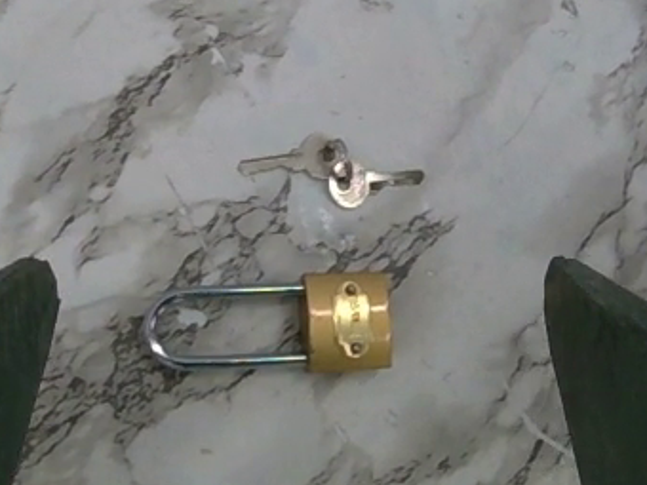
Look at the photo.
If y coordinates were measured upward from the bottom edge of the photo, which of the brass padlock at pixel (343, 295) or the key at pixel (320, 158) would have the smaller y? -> The brass padlock.
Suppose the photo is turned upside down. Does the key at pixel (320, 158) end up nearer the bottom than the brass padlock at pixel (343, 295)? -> Yes.
